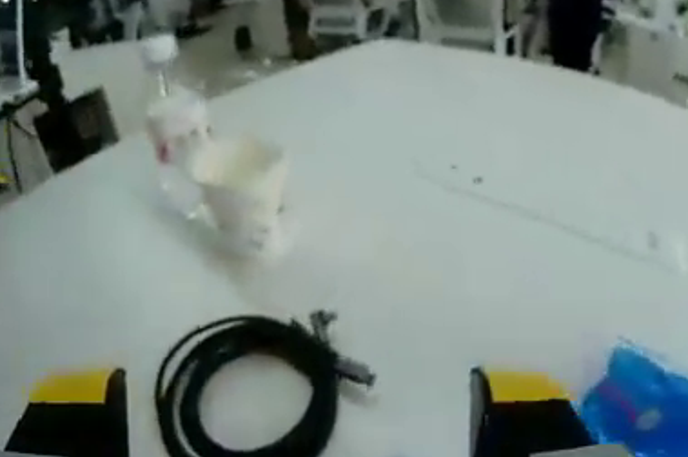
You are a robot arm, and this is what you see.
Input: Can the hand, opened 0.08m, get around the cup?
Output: Yes.
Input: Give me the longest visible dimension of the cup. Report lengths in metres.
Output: 0.092m.
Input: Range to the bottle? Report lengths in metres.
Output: 0.316m.
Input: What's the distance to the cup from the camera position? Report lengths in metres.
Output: 0.270m.
